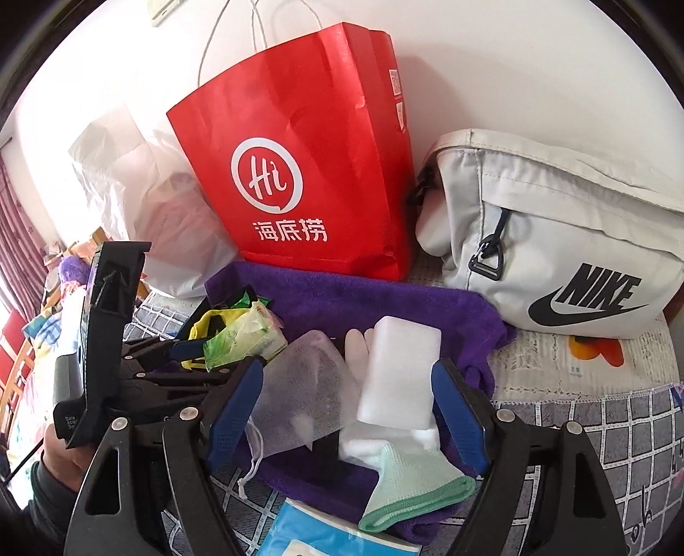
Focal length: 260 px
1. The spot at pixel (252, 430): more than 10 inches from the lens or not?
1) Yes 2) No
2
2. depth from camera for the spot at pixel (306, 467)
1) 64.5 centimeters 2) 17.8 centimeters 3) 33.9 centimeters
2
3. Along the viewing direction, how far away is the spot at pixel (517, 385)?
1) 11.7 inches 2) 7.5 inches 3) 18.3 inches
2
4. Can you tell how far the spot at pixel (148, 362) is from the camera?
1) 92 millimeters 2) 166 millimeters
2
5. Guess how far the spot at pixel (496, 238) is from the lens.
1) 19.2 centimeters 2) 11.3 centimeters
1
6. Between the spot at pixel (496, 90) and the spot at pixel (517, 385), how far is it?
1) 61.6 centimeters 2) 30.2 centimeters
2
